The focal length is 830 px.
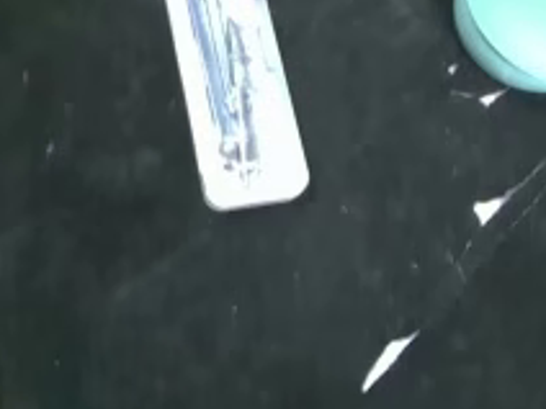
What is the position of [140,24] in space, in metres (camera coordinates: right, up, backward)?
(-0.049, 0.067, -0.301)

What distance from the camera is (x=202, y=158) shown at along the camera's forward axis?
292mm

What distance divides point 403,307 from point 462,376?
30mm

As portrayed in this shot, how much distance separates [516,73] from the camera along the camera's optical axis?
0.32m

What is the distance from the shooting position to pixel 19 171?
275 mm

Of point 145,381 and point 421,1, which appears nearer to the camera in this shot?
point 145,381

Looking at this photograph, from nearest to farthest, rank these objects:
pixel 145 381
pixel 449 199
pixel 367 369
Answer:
pixel 145 381
pixel 367 369
pixel 449 199

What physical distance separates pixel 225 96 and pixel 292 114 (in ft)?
0.09

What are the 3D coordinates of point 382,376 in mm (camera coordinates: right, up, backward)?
(36, -57, -290)

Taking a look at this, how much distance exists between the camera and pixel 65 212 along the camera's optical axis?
0.907 ft

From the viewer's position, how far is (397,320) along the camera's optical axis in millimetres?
297

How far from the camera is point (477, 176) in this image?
0.32 metres

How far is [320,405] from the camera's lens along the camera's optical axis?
282mm

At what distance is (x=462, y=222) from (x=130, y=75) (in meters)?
0.13

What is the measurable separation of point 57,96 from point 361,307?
128mm

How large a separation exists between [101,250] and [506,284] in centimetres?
14.5

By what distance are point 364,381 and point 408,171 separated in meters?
0.08

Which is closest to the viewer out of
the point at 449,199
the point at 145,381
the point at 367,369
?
the point at 145,381

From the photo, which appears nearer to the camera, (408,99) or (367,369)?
(367,369)

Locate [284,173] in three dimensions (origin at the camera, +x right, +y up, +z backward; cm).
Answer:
(0.4, 1.1, -29.6)

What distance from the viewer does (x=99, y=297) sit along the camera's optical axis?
0.27 m

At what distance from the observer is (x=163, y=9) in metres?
0.30

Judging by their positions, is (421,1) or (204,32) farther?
(421,1)
